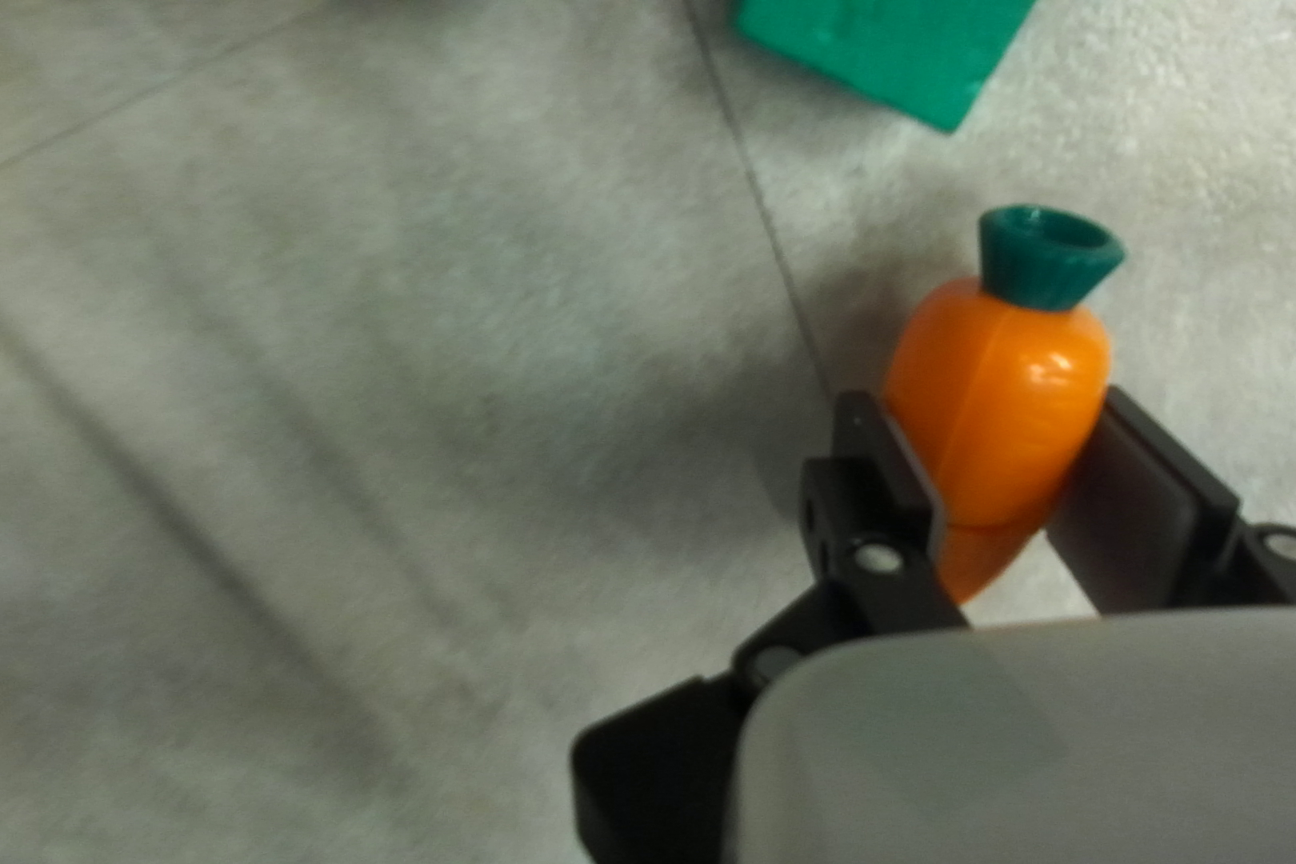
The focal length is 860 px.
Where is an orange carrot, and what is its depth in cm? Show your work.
Location: (998, 391)
Opposite edges: (897, 347), (1083, 442)
Span in the image = sqrt((1083 - 897)^2 + (442 - 347)^2) = 209 px
Real span: about 3.3 cm
Distance = focal length * real span / span in the image = 860 * 3.3 / 209 = 13.6 cm
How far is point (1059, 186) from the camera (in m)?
0.153
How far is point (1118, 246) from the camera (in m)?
0.130
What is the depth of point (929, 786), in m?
0.069
